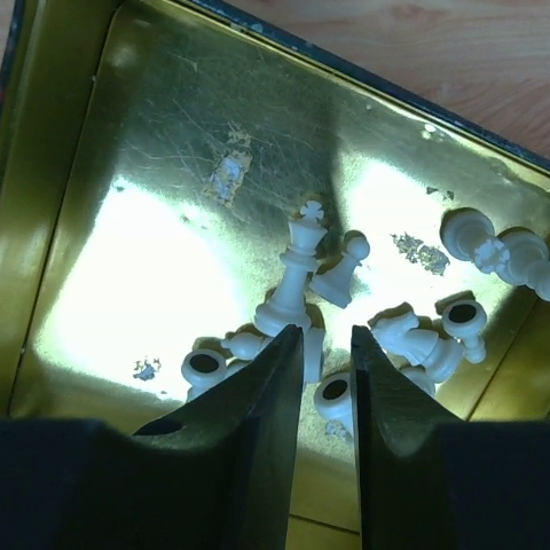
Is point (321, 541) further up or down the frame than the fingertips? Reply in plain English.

Point (321, 541) is further down in the frame.

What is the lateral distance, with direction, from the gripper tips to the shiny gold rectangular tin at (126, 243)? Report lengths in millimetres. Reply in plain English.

Centering the tool tip on the shiny gold rectangular tin at (126, 243) calls for a sideways translation of 70mm left.

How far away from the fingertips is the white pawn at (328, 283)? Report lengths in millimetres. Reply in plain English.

The separation between the fingertips and the white pawn at (328, 283) measures 28mm.

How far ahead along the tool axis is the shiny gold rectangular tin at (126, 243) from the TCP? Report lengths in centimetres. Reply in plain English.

Moving straight along its axis, the tool tip reaches the level of the shiny gold rectangular tin at (126, 243) after 3.5cm.

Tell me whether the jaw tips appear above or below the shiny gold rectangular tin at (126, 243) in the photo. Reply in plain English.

The jaw tips appear below the shiny gold rectangular tin at (126, 243) in the photo.

